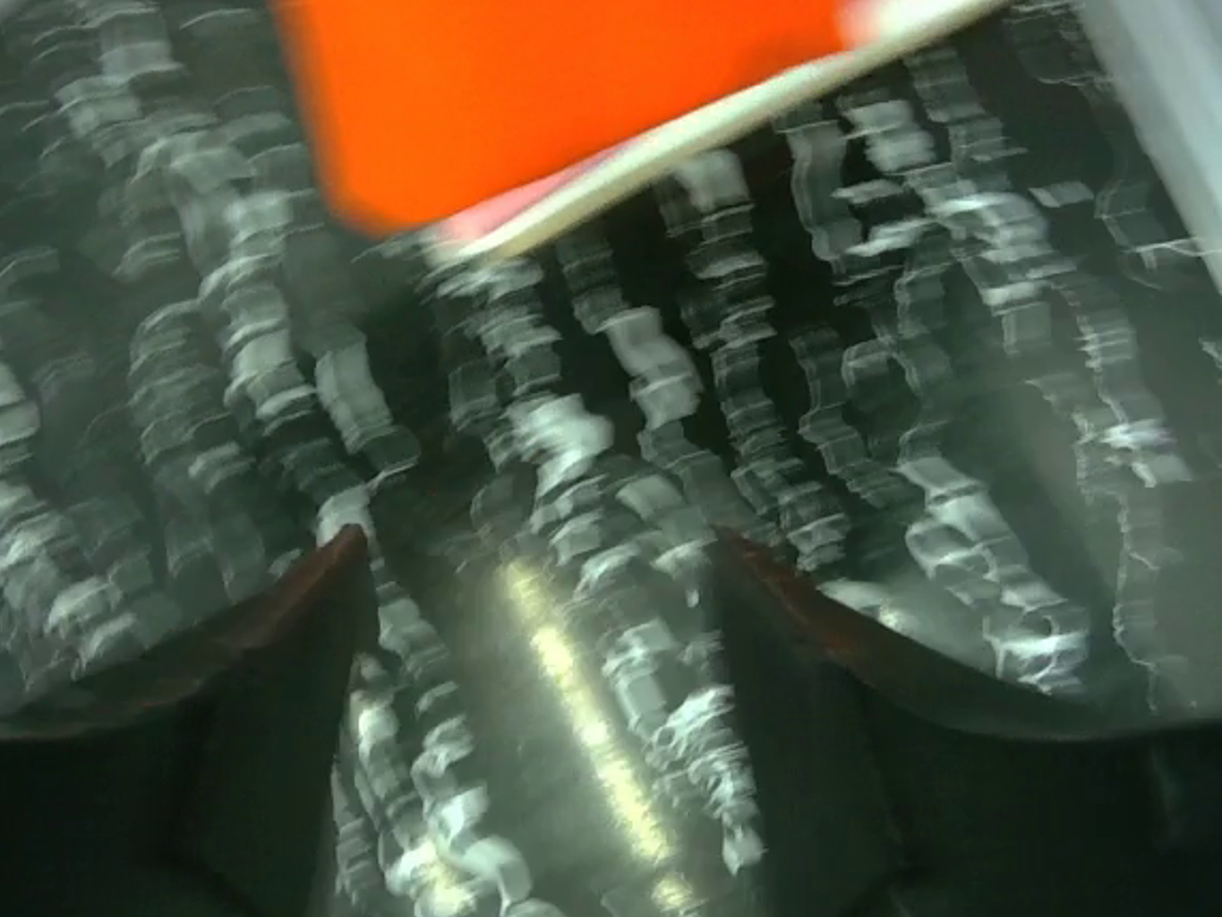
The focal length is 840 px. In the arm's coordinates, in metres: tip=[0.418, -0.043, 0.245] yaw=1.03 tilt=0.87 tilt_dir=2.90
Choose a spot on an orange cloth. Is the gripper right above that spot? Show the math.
Orange cloth: pixel (475, 52)
Spot straight below the gripper: (717, 454)
Error right in the picture ≈ -0.083 m
Error up in the picture ≈ 0.159 m
Picture right, in the arm's axes = (cos(yaw), sin(yaw)) = (cos(1.03), sin(1.03)) = (0.515, 0.857)
Picture up, in the arm's axes = (-sin(yaw), cos(yaw)) = (-0.857, 0.515)
Move = error right × picture right + error up × picture up = -0.083 × (0.515, 0.857) + 0.159 × (-0.857, 0.515) = (-0.179, 0.011) m
Goal = tip + move = (0.418, -0.043) + (-0.179, 0.011) = (0.239, -0.032) m
Length of the move = √((-0.179)² + 0.011²) = 0.179 m
Lined up (within 0.02 m)? 0.179 ≥ 0.02, so no
